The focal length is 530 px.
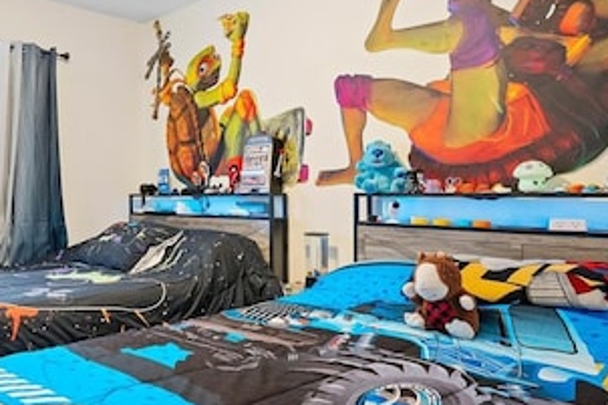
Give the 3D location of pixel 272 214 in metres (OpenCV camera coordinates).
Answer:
(-0.21, 0.07, 3.10)

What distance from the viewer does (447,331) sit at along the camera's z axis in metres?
1.90

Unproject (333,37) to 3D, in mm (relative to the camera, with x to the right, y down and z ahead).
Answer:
(127, -908, 3020)

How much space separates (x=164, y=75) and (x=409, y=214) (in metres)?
2.22

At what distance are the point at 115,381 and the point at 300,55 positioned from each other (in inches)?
92.1

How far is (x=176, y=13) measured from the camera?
3.84m

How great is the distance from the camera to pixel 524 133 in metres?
2.48

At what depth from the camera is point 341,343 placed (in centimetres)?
173

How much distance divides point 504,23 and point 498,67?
186 millimetres

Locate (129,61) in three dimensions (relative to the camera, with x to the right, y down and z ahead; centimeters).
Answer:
(-140, -114, 404)

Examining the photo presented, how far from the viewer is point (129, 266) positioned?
9.69ft

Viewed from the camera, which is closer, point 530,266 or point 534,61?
point 530,266

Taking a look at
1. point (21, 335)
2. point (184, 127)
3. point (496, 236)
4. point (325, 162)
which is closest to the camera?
point (21, 335)

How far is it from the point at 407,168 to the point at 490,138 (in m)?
0.38

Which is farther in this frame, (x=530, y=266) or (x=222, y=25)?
(x=222, y=25)

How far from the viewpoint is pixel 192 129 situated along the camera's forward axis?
3.68 metres

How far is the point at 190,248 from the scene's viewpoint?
115 inches

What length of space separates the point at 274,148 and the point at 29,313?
5.54 feet

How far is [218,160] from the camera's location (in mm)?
3513

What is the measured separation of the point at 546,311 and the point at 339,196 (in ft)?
4.17

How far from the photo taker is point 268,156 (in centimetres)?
313

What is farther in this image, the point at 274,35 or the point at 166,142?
the point at 166,142

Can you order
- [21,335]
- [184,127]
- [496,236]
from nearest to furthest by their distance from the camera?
[21,335]
[496,236]
[184,127]
